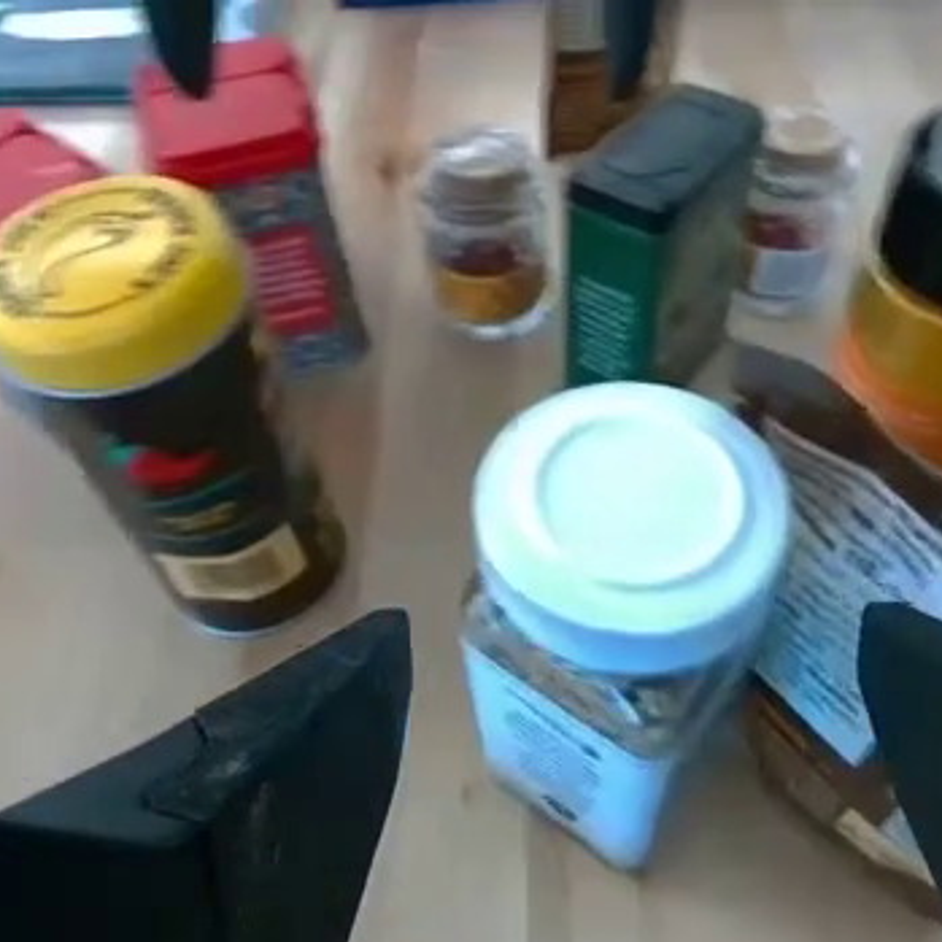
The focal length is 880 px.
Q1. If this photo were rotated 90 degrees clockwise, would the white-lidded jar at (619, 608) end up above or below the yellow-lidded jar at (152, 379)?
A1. Below

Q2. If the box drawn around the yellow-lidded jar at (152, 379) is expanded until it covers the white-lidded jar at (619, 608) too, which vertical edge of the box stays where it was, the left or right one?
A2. Left

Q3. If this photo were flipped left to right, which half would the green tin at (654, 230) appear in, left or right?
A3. Left

